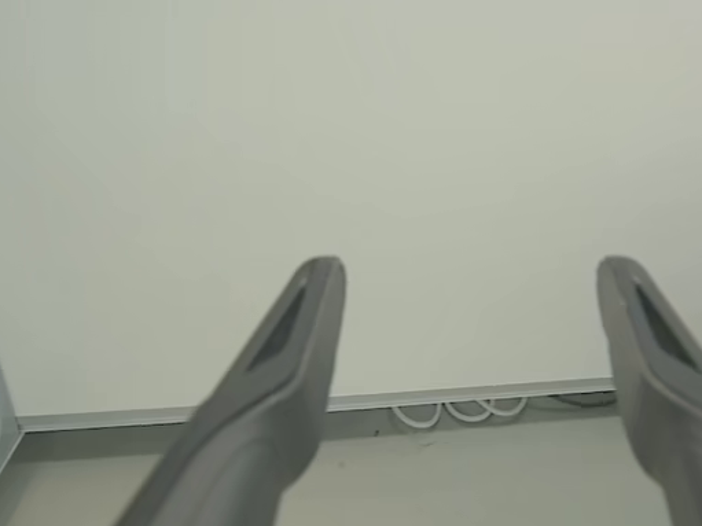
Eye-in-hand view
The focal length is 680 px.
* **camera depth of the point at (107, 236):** 68.2cm
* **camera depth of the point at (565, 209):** 67.1cm
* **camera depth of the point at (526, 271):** 70.7cm
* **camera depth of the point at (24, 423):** 78.5cm
